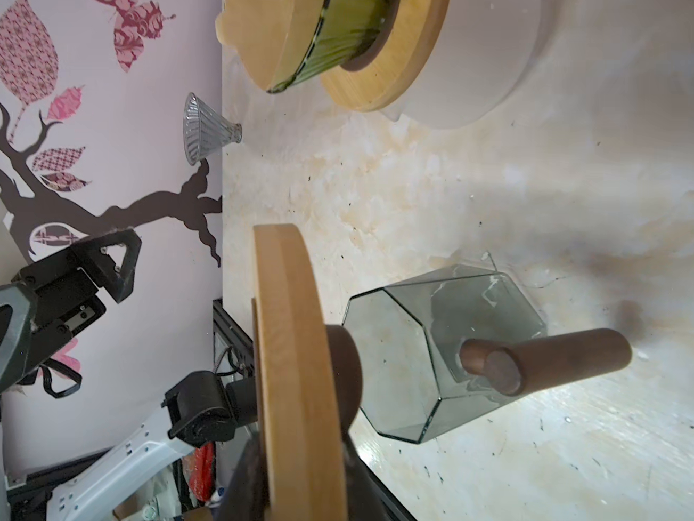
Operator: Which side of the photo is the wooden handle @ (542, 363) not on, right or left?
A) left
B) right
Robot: A) left
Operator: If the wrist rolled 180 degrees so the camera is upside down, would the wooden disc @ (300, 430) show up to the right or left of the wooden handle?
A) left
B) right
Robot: B) right
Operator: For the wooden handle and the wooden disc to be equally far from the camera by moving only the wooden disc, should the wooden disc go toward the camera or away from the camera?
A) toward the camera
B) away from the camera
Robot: B) away from the camera
